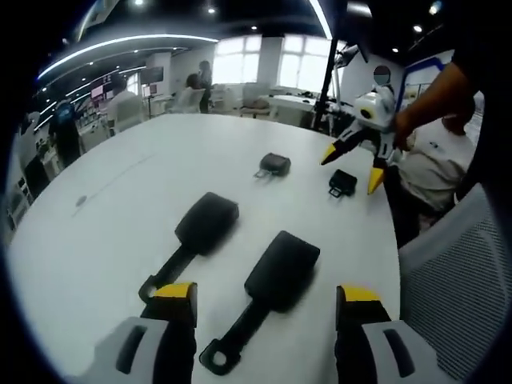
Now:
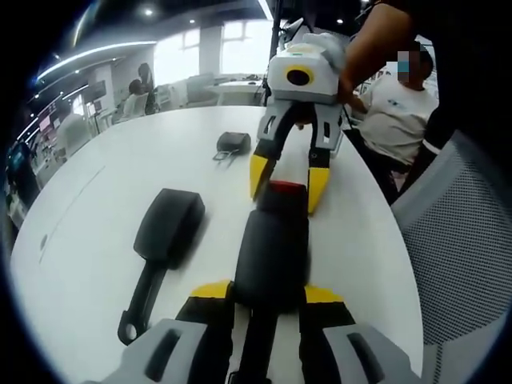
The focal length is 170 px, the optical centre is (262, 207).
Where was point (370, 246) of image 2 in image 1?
[366, 280]
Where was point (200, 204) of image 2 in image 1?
[236, 212]
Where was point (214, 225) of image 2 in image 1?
[244, 231]
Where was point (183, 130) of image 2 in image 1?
[233, 139]
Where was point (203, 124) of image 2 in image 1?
[252, 137]
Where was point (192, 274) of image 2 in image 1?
[217, 263]
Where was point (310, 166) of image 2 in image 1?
moved
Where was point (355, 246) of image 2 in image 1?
[353, 276]
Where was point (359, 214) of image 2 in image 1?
[366, 251]
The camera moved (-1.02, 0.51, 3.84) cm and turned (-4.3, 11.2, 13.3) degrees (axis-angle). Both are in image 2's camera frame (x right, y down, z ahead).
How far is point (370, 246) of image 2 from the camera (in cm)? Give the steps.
Match in image 1: (366, 280)
Lens distortion: too large to triangulate
Estimated depth ≈ 15.4 cm
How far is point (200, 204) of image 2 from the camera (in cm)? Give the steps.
Match in image 1: (236, 212)
Lens distortion: small
Corrected for the turn = (236, 212) rotated by (4.3, -11.2, -13.3) degrees = (201, 209)
Parallax in y = 209 - 204 = 5 px, too small to triangulate
Estimated depth ≈ 15.9 cm
